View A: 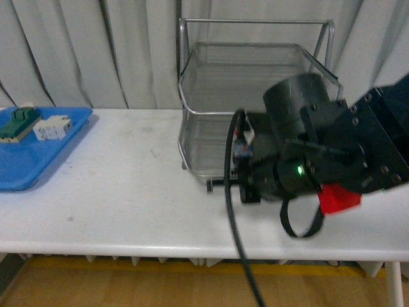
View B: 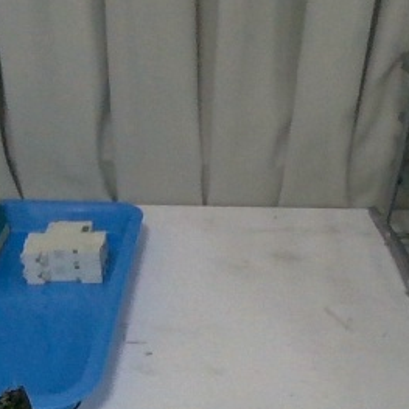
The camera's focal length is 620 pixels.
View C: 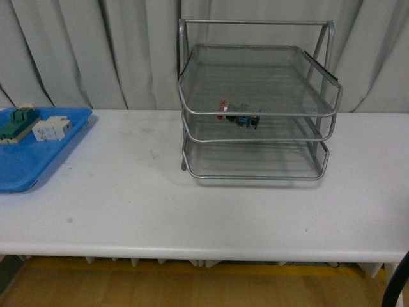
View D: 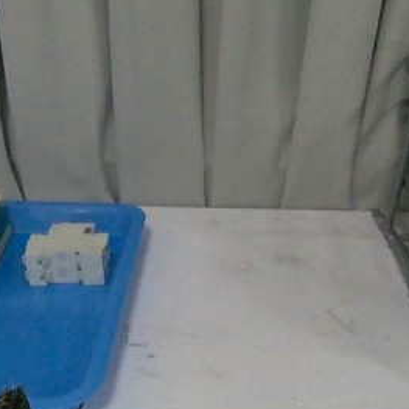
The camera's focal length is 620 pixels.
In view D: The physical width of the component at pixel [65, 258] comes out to 3.1 inches.
